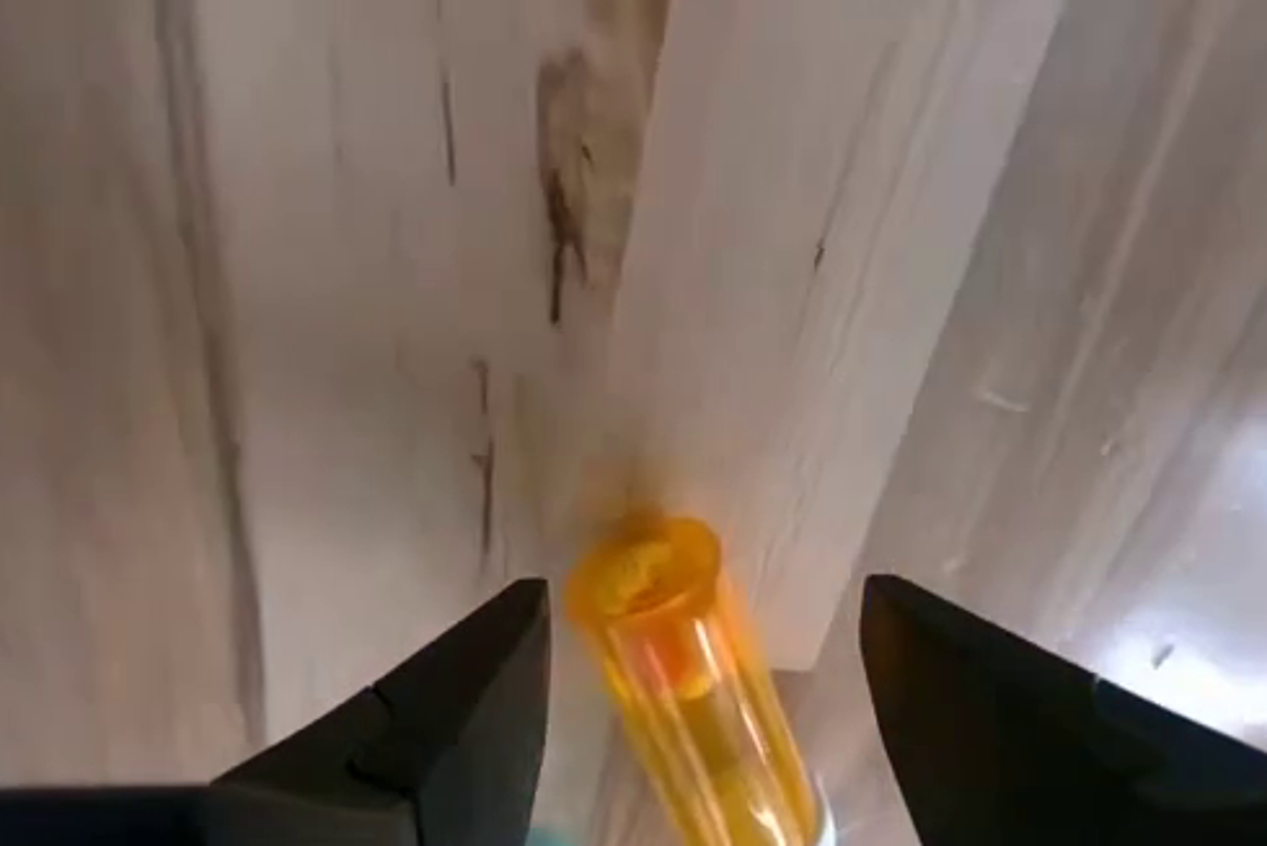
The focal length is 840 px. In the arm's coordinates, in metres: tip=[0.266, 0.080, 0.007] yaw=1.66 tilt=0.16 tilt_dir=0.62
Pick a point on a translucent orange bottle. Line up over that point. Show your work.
Translucent orange bottle: at (699, 712)
Going straight down, the gripper lands at: (706, 559)
Offset right in the image ≈ -0.002 m
Offset up in the image ≈ -0.020 m
Image right, in the arm's axes = (cos(yaw), sin(yaw)) = (cos(1.66), sin(1.66)) = (-0.089, 0.996)
Image up, in the arm's axes = (-sin(yaw), cos(yaw)) = (-0.996, -0.089)
Move = offset right · image right + offset up · image up = -0.002 · (-0.089, 0.996) + (-0.020) · (-0.996, -0.089) = (0.020, 0.000) m
Goal = tip + move = (0.266, 0.080) + (0.020, 0.000) = (0.286, 0.080) m
Length of the move = √(0.020² + 0.000²) = 0.02000 m
Already lined up (within 0.02 m)? 0.02000 ≥ 0.02, so no
